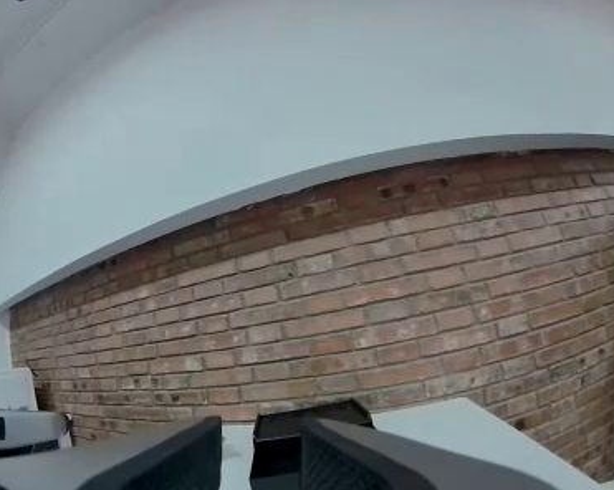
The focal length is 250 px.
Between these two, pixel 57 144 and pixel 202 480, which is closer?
pixel 202 480

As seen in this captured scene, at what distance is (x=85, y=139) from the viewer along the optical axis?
0.959 metres

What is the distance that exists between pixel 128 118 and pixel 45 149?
0.850m

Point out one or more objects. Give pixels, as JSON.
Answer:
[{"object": "box", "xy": [280, 465]}]

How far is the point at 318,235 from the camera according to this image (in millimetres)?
775

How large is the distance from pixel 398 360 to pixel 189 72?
1.322m

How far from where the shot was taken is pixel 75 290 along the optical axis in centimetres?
87.2

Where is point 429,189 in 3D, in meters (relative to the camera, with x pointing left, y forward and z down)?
(-0.380, 0.774, -0.179)

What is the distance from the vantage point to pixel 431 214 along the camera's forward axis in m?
0.750

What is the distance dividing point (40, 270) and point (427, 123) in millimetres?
1631

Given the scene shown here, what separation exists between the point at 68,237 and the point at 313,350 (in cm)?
109.9

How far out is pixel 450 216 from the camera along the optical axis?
2.428ft

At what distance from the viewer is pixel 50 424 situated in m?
0.550

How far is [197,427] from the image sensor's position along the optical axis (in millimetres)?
76

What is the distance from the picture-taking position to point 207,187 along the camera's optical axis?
719mm

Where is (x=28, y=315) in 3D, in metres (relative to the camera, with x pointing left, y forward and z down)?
(1.660, 0.898, 0.333)

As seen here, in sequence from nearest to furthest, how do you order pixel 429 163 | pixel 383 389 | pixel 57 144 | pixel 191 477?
pixel 191 477 → pixel 383 389 → pixel 429 163 → pixel 57 144

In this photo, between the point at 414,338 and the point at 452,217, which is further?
the point at 452,217
